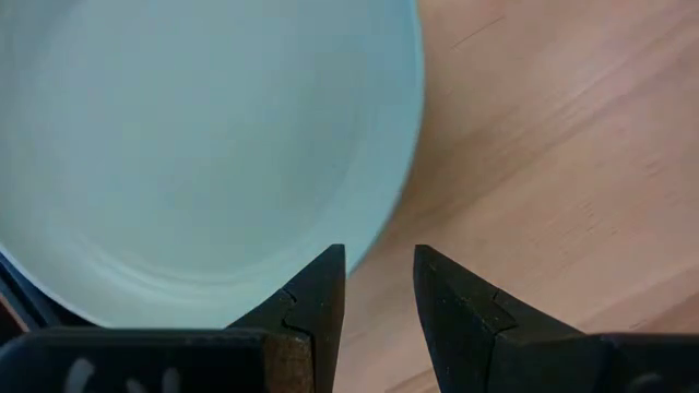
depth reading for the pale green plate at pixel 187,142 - 15.8 centimetres
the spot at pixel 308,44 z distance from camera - 14.1 centimetres
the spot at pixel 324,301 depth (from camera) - 6.8 centimetres
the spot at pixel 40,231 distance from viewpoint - 15.9 centimetres
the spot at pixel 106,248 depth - 16.5 centimetres
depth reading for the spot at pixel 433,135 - 14.3 centimetres
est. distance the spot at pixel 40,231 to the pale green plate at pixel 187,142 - 7.9 centimetres
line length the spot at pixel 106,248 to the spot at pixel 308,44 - 13.2 centimetres
